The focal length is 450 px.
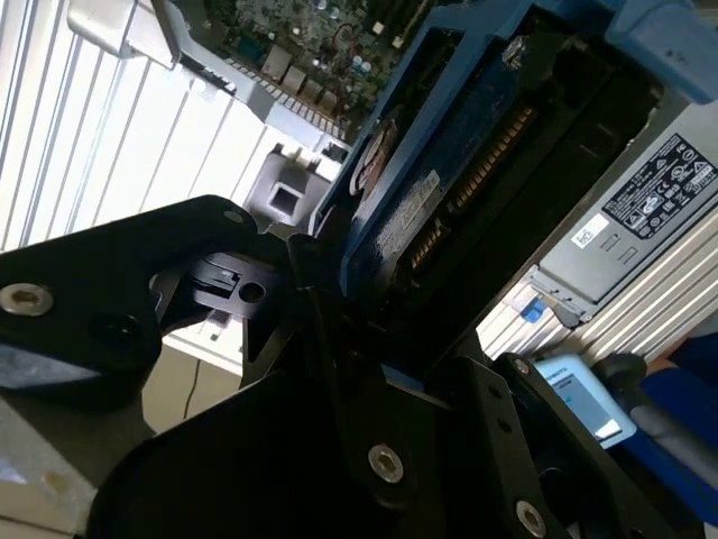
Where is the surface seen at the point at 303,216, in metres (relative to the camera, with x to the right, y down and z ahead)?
(-0.059, -0.056, 0.489)

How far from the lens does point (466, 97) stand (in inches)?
4.23

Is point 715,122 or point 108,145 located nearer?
point 715,122

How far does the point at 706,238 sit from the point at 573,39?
56.7 cm

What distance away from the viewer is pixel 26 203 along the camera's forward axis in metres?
0.492

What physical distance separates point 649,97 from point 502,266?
4.1cm

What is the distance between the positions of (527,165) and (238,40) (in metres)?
0.374

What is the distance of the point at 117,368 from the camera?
0.063m

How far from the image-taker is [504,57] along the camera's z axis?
0.097 metres

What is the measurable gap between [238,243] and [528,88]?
0.233 ft

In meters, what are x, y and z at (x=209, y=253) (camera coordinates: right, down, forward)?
(-0.033, -0.003, 0.099)

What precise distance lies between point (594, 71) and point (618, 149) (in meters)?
0.015

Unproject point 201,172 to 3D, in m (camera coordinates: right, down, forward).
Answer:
(-0.165, -0.100, 0.470)

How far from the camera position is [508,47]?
98mm

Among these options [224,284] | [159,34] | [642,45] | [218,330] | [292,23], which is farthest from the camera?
[218,330]

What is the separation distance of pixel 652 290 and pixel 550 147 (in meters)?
0.572

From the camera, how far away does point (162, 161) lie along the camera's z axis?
1.521ft

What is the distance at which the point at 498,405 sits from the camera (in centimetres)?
9.5

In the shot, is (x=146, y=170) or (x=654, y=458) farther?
(x=654, y=458)

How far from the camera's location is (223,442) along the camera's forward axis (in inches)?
2.60

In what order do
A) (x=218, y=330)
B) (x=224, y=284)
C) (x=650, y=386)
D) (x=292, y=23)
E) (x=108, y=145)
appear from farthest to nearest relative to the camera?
(x=650, y=386) → (x=218, y=330) → (x=108, y=145) → (x=292, y=23) → (x=224, y=284)

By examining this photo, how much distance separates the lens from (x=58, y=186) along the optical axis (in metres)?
0.480

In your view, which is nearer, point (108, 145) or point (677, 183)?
point (677, 183)
